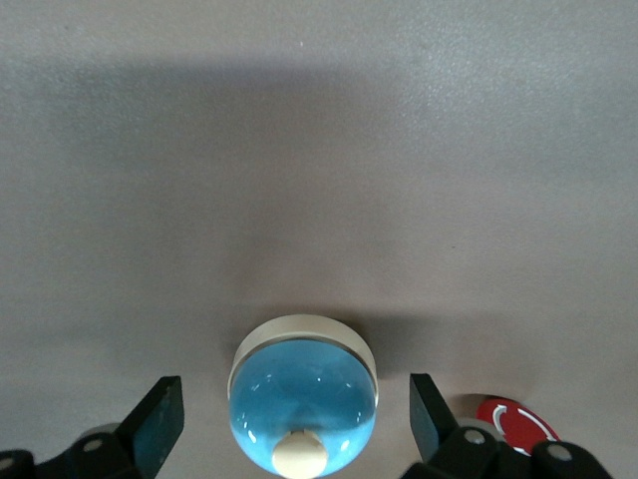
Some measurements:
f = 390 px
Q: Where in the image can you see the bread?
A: I'd need a view that shows the bread, and this one doesn't.
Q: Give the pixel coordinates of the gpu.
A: I can't tell, because I don't see any gpu.
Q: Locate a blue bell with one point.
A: 305,398
